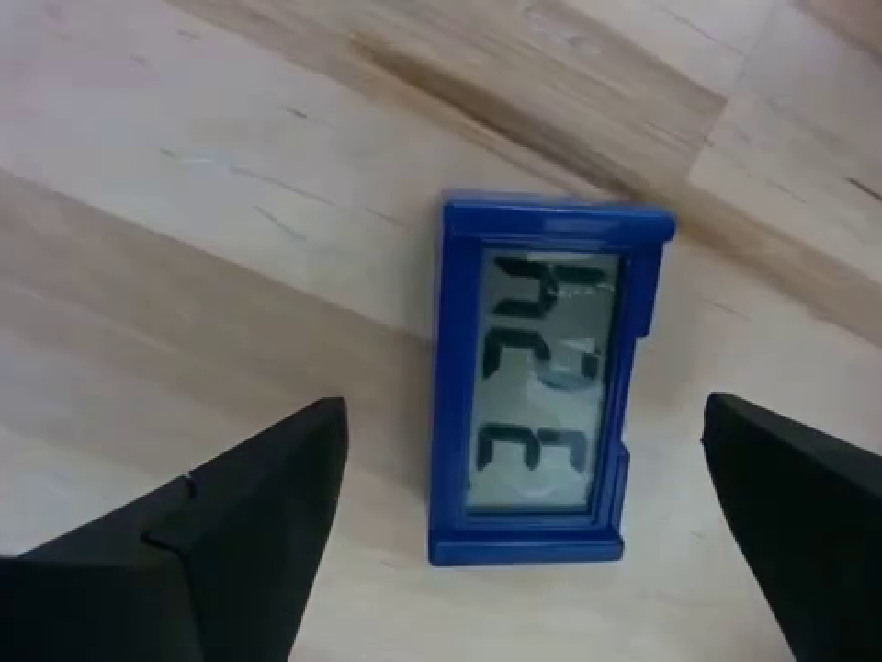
shift to point the jaws at the blue clock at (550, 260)	0.0 cm right; 3.3 cm up.
